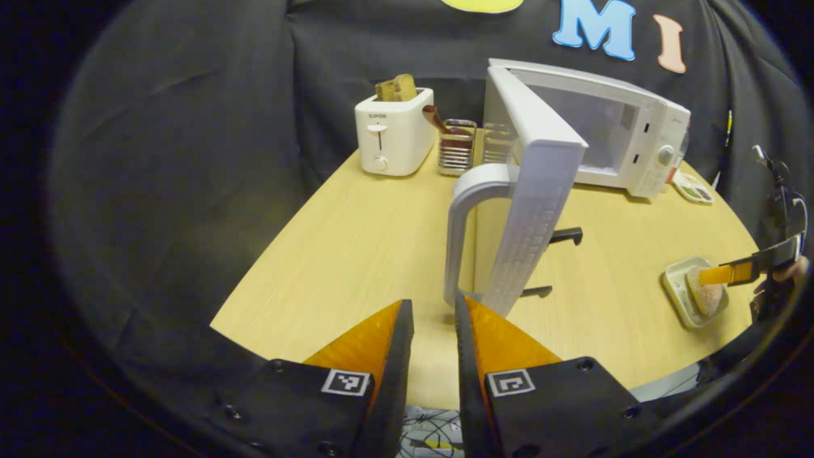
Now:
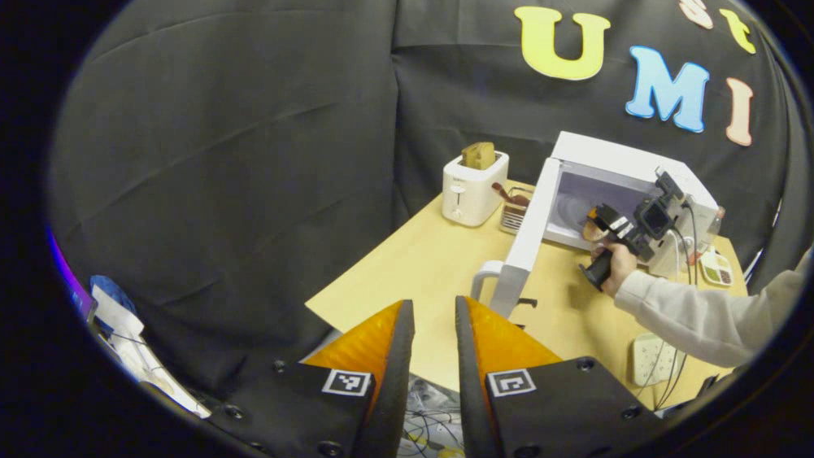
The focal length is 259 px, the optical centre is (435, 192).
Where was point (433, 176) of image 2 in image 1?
[343, 139]
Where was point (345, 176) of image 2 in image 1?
[241, 153]
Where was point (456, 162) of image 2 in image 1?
[370, 100]
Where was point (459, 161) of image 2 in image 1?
[373, 99]
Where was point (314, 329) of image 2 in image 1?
hidden
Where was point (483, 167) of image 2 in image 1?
[404, 99]
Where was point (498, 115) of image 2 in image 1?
[411, 56]
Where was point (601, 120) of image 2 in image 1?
[527, 50]
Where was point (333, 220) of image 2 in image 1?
[237, 211]
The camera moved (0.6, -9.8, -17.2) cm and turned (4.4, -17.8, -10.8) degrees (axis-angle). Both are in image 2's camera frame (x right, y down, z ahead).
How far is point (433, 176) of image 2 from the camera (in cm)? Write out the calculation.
In image 1: (343, 139)
Lens distortion: too large to triangulate
Depth ≈ 119.5 cm
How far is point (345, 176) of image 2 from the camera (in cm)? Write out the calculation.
In image 1: (241, 153)
Lens distortion: too large to triangulate
Depth ≈ 91.9 cm
